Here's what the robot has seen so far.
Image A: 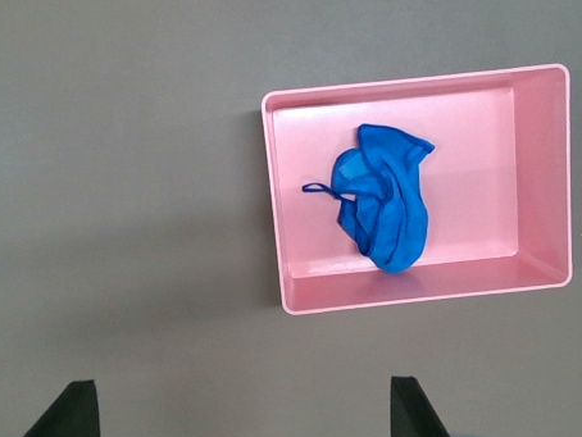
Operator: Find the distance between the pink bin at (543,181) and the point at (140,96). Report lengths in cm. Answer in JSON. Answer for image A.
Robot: {"result_cm": 48.4}
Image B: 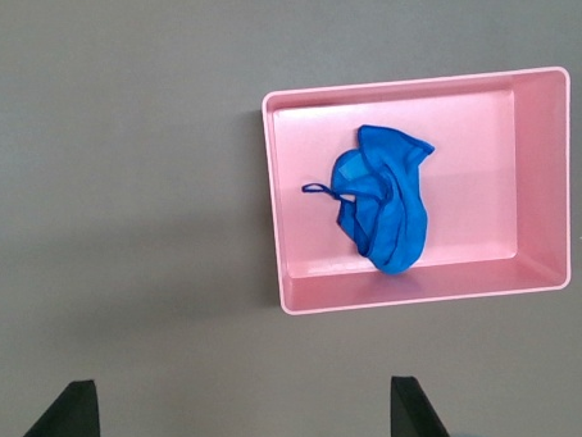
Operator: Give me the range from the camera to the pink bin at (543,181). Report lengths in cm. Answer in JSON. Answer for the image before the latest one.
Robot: {"result_cm": 57.0}
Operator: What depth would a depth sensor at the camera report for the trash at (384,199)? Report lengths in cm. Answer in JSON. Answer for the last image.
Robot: {"result_cm": 59.7}
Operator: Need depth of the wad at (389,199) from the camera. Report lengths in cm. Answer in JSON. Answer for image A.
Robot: {"result_cm": 59.2}
